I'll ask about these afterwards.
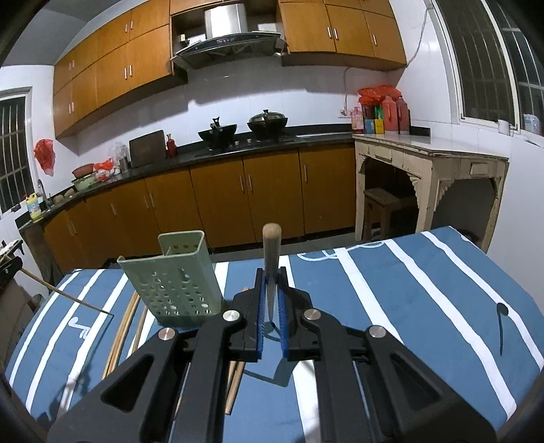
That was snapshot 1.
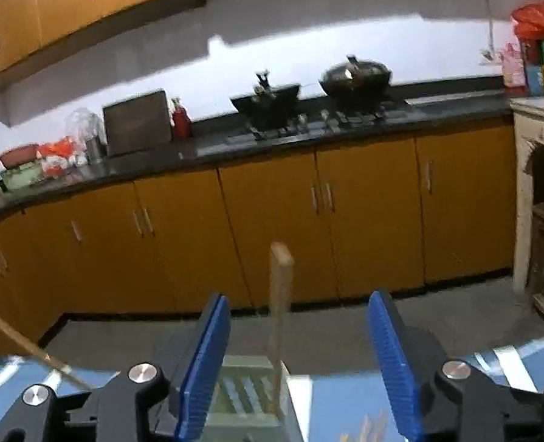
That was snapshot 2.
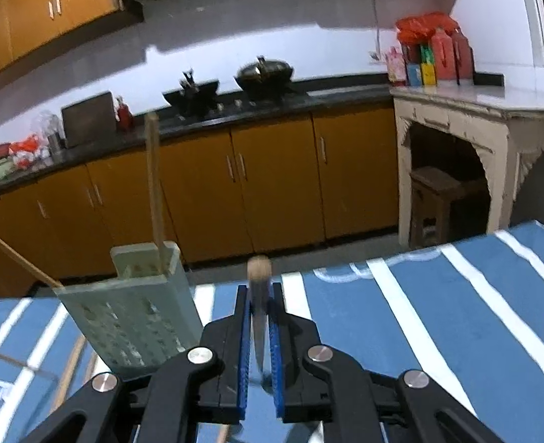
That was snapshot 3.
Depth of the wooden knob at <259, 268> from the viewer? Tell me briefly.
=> Estimated at 11cm.
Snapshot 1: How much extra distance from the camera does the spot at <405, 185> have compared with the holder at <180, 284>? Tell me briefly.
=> 104cm, approximately.
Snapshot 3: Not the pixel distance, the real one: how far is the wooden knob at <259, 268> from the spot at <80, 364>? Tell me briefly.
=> Approximately 38cm.
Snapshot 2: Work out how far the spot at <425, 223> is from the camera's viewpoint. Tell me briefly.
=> Roughly 142cm from the viewpoint.
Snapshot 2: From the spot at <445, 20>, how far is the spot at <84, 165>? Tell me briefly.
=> About 215cm.
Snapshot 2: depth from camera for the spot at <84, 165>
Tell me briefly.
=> About 200cm from the camera.
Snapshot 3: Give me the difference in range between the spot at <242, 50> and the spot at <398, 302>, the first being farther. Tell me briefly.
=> 133cm behind.
